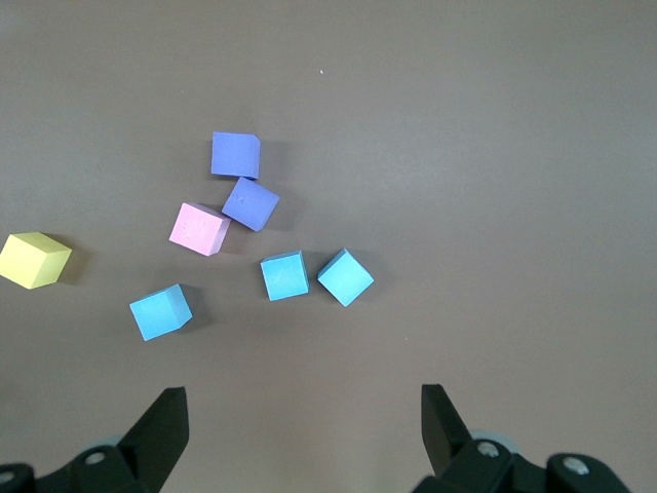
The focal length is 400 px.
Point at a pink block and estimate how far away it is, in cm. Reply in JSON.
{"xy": [199, 228], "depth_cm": 58.4}
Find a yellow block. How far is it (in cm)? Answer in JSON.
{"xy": [33, 259], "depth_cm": 58.5}
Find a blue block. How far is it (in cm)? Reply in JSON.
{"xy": [162, 312], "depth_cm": 59.5}
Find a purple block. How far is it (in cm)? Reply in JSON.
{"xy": [252, 202], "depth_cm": 58.1}
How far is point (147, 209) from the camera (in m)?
0.639
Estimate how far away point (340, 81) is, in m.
0.616
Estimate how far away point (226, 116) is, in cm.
62.2
